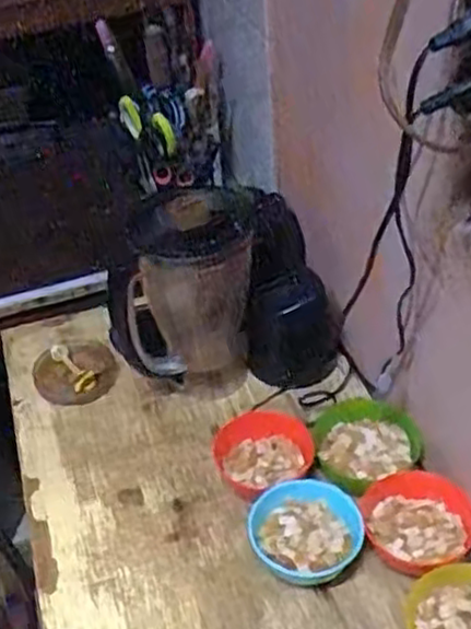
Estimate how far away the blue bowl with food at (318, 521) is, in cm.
80.3
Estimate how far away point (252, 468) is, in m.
0.852
